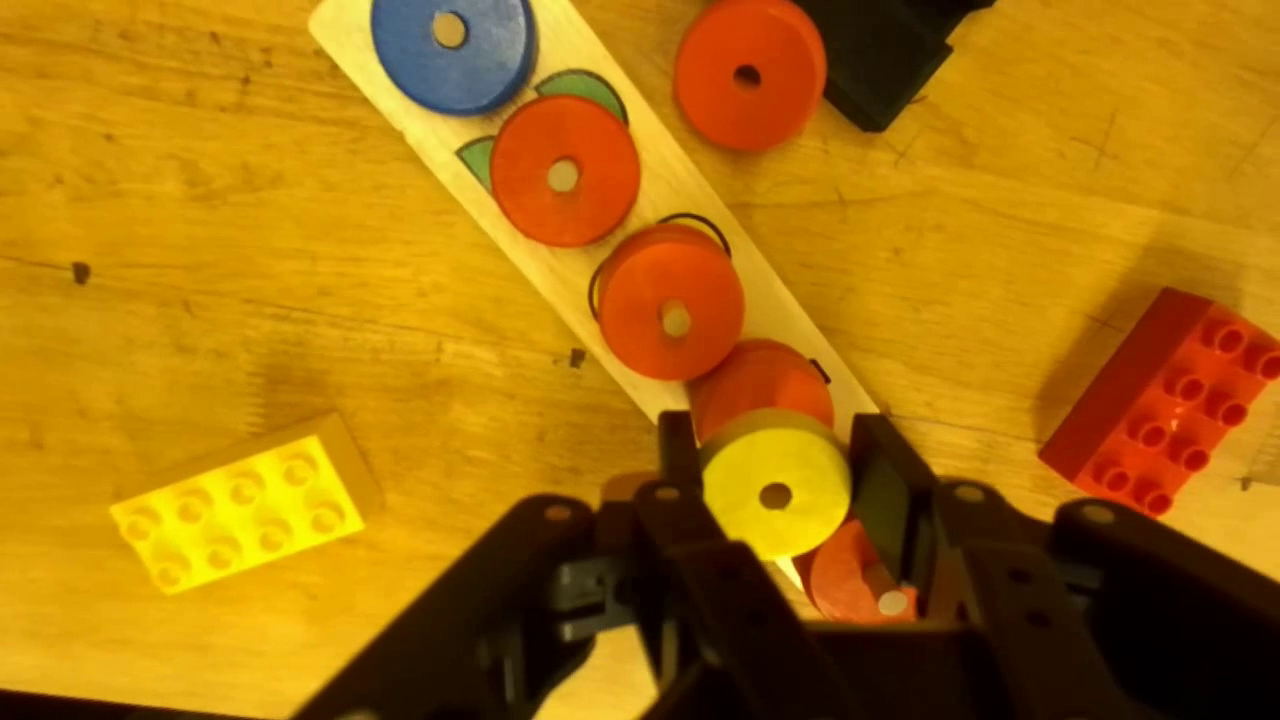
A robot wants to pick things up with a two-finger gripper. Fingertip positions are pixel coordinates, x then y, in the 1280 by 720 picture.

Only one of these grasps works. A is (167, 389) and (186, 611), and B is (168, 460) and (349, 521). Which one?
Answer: A

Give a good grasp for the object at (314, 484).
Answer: [[215, 413], [302, 564]]

